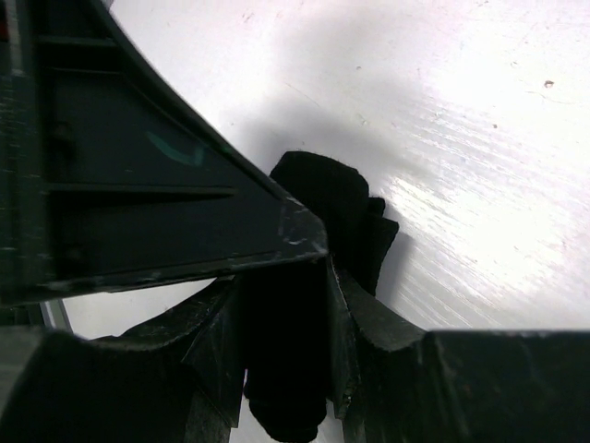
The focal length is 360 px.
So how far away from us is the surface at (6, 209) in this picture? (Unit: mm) 75 mm
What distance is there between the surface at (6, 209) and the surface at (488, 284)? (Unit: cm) 13.8 cm
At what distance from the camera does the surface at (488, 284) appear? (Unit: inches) 4.9 in
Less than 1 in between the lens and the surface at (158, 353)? no
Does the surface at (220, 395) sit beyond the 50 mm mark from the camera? yes
